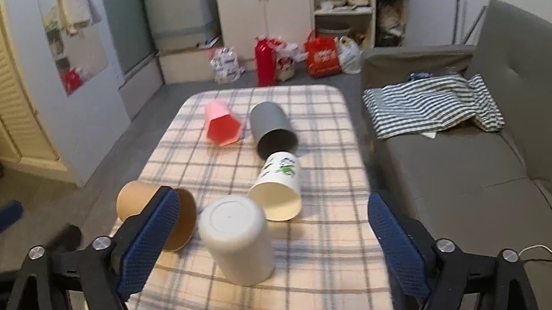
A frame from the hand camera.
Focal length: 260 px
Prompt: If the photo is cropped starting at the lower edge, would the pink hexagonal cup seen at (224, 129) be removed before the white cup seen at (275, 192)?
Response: No

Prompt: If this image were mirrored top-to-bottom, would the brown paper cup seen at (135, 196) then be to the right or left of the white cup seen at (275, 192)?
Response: Left

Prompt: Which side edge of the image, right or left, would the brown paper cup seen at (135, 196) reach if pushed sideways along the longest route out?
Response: Right

